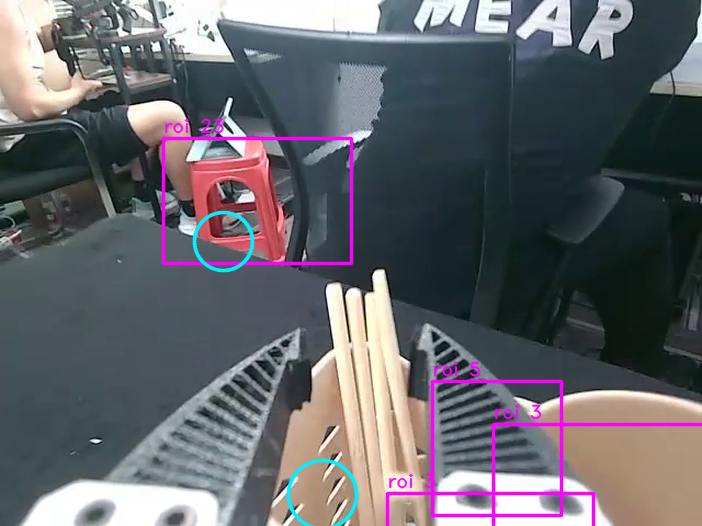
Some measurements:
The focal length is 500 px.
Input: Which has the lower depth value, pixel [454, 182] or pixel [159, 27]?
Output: Pixel [454, 182]
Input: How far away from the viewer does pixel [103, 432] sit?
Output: 336 mm
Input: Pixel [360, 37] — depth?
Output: 538 mm
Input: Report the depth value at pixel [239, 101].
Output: 1938 mm
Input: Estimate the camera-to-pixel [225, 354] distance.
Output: 392 mm
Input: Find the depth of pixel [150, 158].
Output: 1779 mm
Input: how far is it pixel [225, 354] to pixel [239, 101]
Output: 1717 mm
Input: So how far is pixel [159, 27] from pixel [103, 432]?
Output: 1887 mm
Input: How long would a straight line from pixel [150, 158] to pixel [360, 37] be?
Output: 1432 mm
